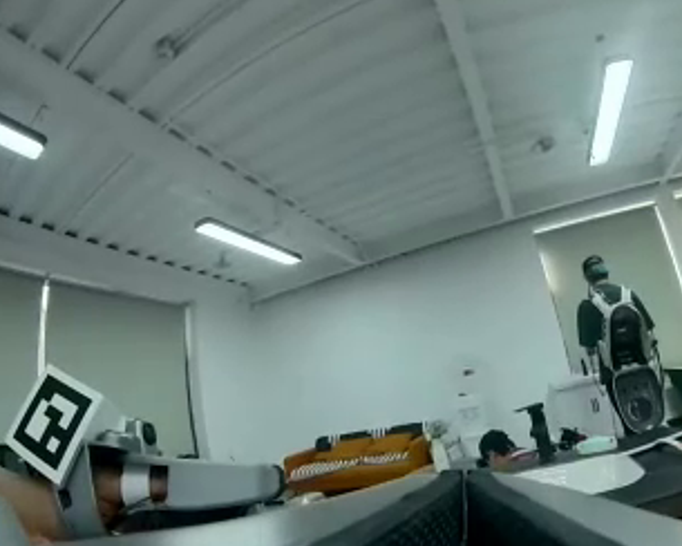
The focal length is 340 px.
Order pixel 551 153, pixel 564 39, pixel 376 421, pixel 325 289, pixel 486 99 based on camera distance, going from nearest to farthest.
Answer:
pixel 564 39, pixel 486 99, pixel 551 153, pixel 376 421, pixel 325 289

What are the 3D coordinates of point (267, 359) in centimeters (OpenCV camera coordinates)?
(-107.5, 119.1, 489.7)

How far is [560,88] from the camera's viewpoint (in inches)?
76.81

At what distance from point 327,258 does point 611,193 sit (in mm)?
3667

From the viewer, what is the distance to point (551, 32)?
61.36 inches

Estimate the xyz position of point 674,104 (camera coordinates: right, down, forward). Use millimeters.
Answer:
(2666, -1601, 1817)

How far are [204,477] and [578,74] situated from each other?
278.6cm

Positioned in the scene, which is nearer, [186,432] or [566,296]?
[566,296]

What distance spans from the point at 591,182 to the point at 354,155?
259.8 cm

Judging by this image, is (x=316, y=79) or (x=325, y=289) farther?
(x=325, y=289)

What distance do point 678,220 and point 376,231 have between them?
360.4 centimetres

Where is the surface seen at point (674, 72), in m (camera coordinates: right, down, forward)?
(2.330, -1.669, 1.551)

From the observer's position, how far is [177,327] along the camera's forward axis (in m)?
4.45

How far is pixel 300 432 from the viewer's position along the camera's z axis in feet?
14.36

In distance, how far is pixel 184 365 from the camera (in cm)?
435.4

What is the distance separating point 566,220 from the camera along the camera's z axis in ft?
10.80

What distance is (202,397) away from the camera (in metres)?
4.14

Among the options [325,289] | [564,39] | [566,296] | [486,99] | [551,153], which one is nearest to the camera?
[564,39]

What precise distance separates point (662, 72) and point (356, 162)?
256.0cm

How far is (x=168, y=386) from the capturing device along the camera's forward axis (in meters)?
4.08

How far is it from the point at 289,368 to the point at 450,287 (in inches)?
96.16

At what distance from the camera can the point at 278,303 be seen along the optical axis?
505.4 centimetres

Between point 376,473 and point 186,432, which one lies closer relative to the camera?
point 376,473
